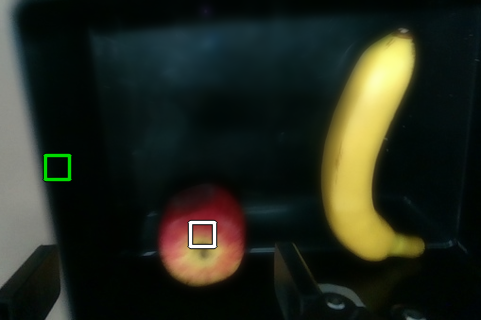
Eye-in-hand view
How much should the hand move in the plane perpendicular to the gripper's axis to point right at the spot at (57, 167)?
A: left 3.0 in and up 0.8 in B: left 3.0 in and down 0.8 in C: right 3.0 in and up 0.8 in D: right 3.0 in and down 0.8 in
A: left 3.0 in and up 0.8 in
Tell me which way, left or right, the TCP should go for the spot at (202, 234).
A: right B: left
A: right
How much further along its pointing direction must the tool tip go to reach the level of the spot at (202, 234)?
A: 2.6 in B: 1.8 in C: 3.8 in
C: 3.8 in
